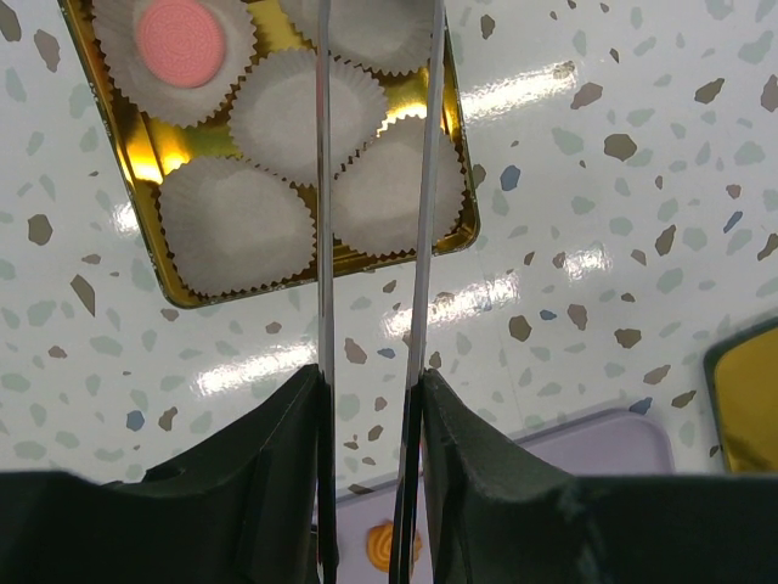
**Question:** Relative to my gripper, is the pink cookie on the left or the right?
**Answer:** left

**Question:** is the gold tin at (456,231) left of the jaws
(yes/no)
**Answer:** no

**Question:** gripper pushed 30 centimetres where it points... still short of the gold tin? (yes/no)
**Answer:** no

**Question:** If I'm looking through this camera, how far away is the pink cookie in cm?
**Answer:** about 24.7 centimetres

